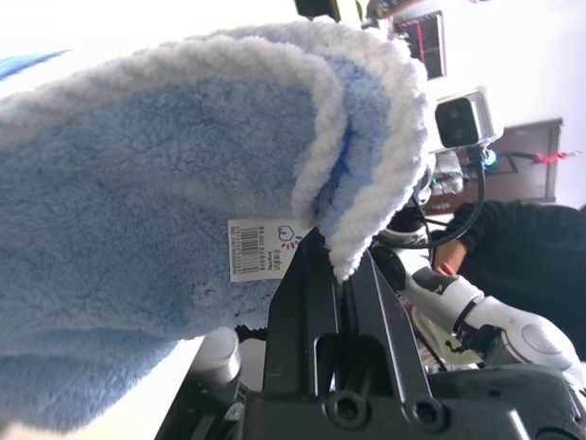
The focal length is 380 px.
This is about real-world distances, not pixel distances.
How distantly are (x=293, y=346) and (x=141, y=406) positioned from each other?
197mm

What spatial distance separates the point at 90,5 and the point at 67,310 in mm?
176

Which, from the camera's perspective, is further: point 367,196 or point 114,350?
point 114,350

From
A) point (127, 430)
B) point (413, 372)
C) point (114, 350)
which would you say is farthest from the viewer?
point (127, 430)

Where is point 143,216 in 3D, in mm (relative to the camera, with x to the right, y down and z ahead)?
(-47, -1, 117)

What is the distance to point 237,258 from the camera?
0.442ft

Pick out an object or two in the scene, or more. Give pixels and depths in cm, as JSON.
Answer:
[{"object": "white label", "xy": [263, 249], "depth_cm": 12.9}, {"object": "towel", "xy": [133, 229], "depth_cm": 11.9}]

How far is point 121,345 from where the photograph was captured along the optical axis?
0.157m

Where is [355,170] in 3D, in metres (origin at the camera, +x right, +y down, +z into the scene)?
(0.016, -0.012, 0.096)

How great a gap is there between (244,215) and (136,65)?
54 mm

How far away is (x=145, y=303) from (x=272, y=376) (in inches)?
3.66

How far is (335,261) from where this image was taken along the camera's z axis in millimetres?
99

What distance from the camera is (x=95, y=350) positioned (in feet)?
0.502

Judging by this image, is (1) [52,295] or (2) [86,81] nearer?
(2) [86,81]

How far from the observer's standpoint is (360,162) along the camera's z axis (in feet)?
0.309

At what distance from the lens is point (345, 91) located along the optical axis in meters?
0.089

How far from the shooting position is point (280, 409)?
60 millimetres

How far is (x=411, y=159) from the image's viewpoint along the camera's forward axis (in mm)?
81
